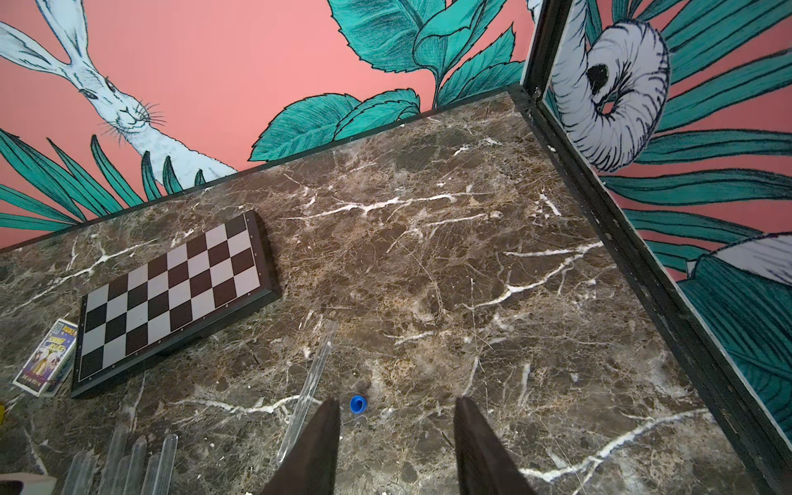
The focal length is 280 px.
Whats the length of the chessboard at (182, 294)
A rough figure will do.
285 mm.
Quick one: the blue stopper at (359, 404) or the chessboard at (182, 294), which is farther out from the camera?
The chessboard.
